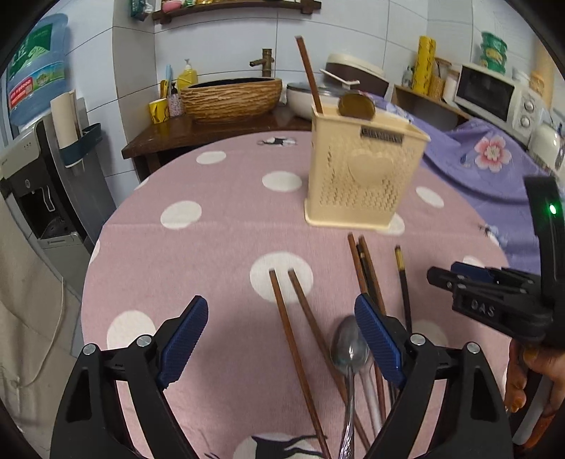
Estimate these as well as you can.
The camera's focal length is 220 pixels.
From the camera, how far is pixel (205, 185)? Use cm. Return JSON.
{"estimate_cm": 37.0}
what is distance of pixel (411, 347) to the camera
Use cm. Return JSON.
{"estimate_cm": 6.4}
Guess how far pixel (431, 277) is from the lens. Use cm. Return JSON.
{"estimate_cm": 17.3}
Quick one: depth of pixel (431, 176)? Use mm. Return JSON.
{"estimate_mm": 459}
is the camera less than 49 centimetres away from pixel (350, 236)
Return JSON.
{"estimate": true}
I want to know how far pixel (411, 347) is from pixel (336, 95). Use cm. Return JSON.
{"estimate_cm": 72.7}
